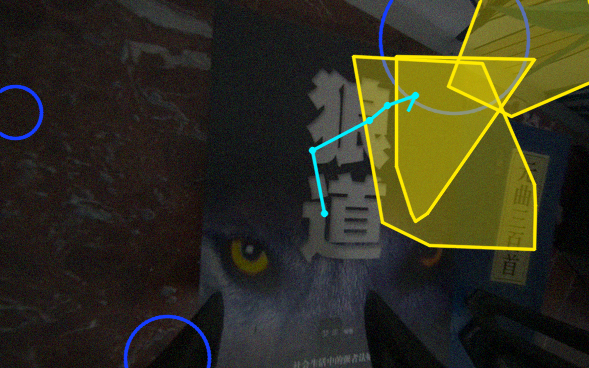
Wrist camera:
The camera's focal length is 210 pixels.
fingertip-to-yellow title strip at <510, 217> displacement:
15 centimetres right, then 0 centimetres up, then 6 centimetres forward
